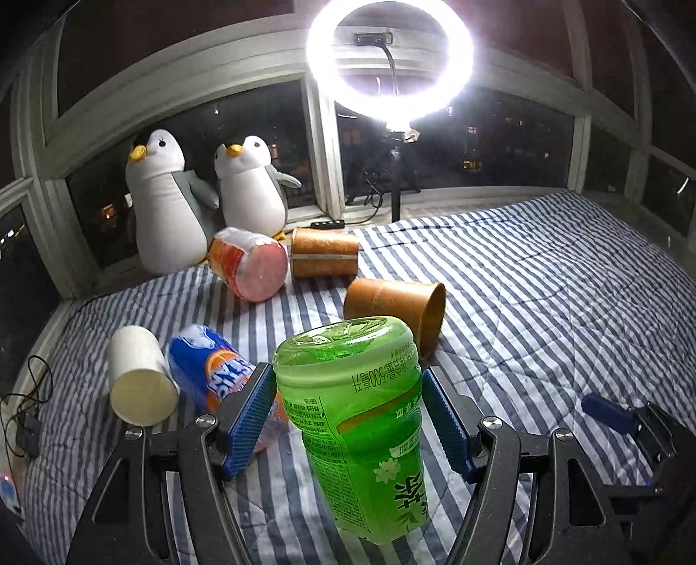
(1) Is it the point at (266, 314) or the point at (414, 420) that's closer to the camera? Format: JSON
Solution: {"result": "point at (414, 420)"}
(2) i need the depth for the point at (352, 268)
(in cm) Format: JSON
Solution: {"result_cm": 34.2}
(3) please estimate depth for the point at (217, 358)
(in cm) Format: JSON
Solution: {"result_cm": 19.0}
(4) So which is further, the point at (498, 221) or the point at (247, 306)? Format: JSON
Solution: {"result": "point at (498, 221)"}
(5) depth from camera for the point at (296, 480)
(in cm) Format: JSON
Solution: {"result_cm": 16.5}
